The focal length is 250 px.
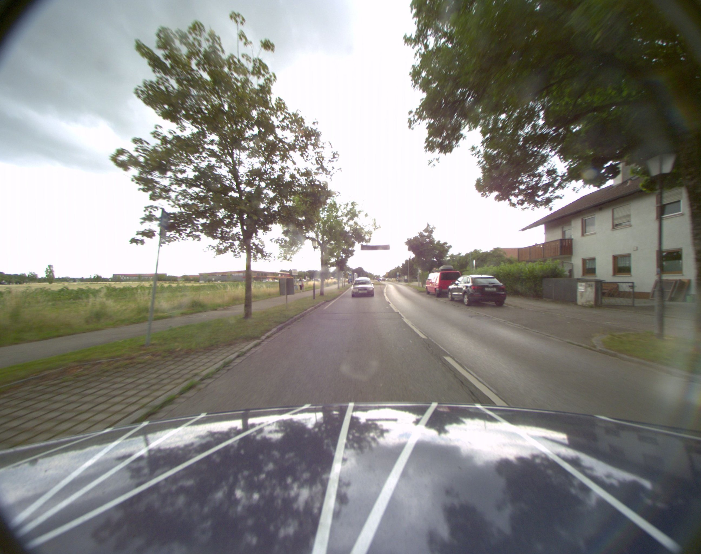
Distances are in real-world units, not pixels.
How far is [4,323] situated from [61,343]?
1323 millimetres

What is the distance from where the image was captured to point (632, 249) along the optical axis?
1354 cm

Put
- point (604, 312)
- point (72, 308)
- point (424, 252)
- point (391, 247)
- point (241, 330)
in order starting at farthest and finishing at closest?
point (391, 247)
point (424, 252)
point (72, 308)
point (604, 312)
point (241, 330)

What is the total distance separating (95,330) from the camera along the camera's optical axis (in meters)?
7.73

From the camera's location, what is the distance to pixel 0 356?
17.2ft

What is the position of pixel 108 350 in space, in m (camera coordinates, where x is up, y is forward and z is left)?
(-1.52, 5.30, 5.24)

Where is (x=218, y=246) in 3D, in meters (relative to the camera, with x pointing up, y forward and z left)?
(1.23, 9.02, 4.87)

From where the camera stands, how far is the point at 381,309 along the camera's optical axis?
12.4m

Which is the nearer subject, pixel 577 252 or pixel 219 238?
pixel 219 238

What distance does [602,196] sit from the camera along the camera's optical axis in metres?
16.7

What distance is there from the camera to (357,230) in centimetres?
1837

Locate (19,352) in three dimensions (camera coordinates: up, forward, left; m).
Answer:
(-1.63, 5.55, 7.49)

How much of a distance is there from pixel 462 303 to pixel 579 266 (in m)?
9.89

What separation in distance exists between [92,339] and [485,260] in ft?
123

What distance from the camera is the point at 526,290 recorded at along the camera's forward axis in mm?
15473

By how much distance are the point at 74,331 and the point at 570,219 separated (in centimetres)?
2798

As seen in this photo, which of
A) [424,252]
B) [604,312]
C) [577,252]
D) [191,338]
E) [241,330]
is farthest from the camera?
[424,252]

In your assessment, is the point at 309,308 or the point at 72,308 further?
the point at 72,308

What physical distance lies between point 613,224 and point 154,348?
22488 mm

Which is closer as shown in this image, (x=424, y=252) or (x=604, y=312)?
(x=604, y=312)

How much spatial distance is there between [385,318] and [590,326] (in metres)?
6.58

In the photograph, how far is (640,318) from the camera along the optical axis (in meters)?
8.85

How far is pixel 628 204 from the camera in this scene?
45.1 ft
